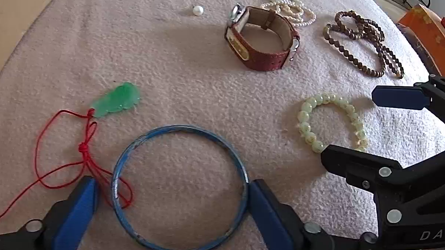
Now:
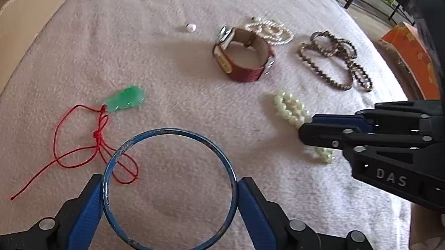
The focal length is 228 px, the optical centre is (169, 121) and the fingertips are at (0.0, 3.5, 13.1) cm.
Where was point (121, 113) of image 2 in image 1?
[113, 118]
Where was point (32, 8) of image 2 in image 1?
[13, 4]
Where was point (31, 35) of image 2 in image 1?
[17, 33]
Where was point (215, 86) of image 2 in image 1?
[230, 77]
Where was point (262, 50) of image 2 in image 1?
[284, 32]
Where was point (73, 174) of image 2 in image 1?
[57, 195]
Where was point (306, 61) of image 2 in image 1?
[334, 44]
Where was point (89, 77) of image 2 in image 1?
[76, 75]
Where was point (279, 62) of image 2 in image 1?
[304, 46]
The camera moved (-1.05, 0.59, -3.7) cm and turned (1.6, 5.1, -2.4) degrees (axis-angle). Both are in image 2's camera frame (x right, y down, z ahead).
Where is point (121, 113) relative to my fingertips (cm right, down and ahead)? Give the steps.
Same point in image 1: (113, 118)
Lens distortion: small
With the camera's turn undone = (113, 118) rotated by (-1.6, -5.1, 2.4) degrees = (91, 122)
Shift in x = 91 - 121 = -30 px
Pixels from centre = 91 - 169 = -78 px
Depth = (focal length * move right - pixels from centre * move ahead) / shift = (228 * (-1.05) - (-78) * (-3.7)) / (-30) = (-239.4 - 288.6) / (-30) = -528 / (-30) = 17.6 cm
Right of the camera = (x - centre x) * depth / focal length = (121 - 169) * 17.6 / 228 = -3.7 cm
Down from the camera = (y - centre y) * depth / focal length = (113 - 121) * 17.6 / 228 = -0.6 cm
From the fingertips = (right, down, depth) - fingertips = (-3.7, -0.6, 17.6) - (0.0, 3.5, 13.1) = (-3.7, -4.1, 4.5) cm
Is that point where the fingertips would close? no
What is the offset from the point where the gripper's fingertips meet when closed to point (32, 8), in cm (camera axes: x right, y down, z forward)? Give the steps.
Same point in image 1: (13, 4)
Lens distortion: too large to triangulate
Depth ≈ 17.1 cm
Right of the camera ≈ -13.3 cm
Down from the camera ≈ -11.0 cm
From the fingertips = (right, down, depth) - fingertips = (-13.3, -11.0, 17.1) - (0.0, 3.5, 13.1) = (-13.3, -14.5, 4.0) cm
Is that point where the fingertips would close? no
